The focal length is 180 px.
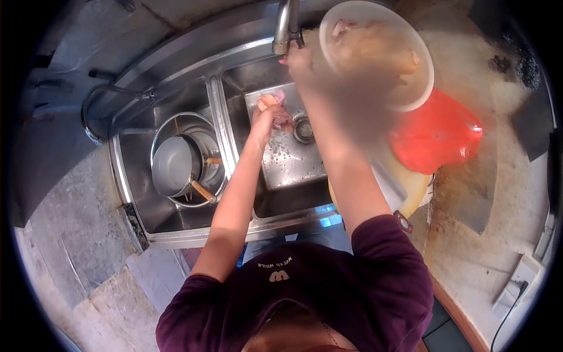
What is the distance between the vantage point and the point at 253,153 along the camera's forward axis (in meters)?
0.387

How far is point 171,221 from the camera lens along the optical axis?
72.8 cm

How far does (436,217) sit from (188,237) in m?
0.880

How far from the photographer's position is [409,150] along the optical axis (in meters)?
0.384

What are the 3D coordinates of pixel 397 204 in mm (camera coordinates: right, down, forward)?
(329, 90, 455)

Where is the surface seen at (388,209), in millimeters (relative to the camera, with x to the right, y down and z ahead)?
(149, 52, 230)

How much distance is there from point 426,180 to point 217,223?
0.599 m

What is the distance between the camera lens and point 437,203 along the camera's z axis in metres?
0.450

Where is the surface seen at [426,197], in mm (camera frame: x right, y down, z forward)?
(475, 78, 468)

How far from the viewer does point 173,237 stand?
54.2 cm

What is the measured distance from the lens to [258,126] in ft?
1.273

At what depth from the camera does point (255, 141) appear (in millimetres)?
390

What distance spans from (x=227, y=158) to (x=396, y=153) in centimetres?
45.6

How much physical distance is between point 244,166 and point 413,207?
0.520m

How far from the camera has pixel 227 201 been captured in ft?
1.144

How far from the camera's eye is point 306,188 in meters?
0.780
